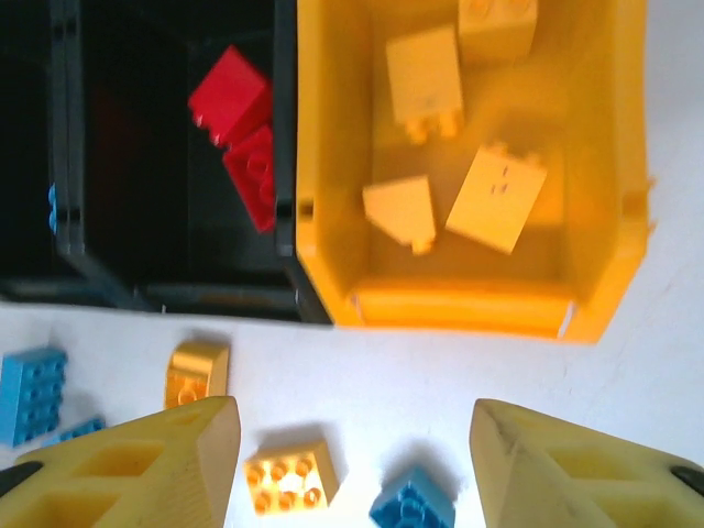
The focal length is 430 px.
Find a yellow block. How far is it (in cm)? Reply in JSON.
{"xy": [397, 206], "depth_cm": 20.5}
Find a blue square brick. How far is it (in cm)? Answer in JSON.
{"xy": [411, 503], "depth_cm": 22.8}
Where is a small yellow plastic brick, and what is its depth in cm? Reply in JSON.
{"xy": [424, 63], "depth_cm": 19.7}
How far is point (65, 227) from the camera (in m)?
0.209
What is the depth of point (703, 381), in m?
0.200
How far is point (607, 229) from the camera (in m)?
0.149
